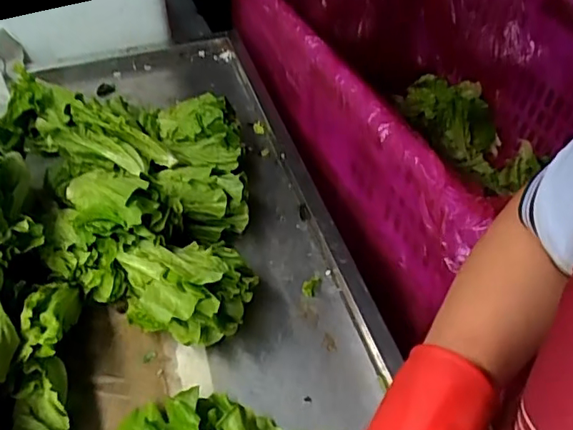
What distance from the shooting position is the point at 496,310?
1.168ft

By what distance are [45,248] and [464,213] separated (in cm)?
36.2

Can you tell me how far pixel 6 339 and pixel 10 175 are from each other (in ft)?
0.59

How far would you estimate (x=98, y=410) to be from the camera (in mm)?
458

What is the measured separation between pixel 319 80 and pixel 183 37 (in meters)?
0.36

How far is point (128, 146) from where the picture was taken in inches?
21.82

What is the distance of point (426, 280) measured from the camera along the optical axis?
567 mm

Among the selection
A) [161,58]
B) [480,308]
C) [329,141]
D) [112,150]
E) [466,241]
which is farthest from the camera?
[161,58]

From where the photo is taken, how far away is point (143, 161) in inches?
21.96

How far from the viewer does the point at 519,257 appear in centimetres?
37.1

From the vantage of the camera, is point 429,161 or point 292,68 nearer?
point 429,161

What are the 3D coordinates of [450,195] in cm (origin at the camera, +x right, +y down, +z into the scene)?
(14.0, -1.7, 46.9)

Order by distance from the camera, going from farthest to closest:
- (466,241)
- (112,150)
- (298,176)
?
(298,176) > (112,150) > (466,241)

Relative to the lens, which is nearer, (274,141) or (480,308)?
(480,308)

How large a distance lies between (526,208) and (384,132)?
189 mm

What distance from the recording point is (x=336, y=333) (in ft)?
1.66

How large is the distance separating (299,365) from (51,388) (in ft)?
0.66

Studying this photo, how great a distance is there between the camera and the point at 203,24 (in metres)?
1.14

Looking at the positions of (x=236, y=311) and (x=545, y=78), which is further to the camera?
(x=545, y=78)

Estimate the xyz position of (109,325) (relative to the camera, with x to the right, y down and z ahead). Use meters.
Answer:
(-0.163, 0.102, 0.508)

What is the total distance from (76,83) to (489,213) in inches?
21.71

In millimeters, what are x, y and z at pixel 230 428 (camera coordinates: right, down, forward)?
(-41, 158, 408)

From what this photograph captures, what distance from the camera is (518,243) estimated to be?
37.5cm
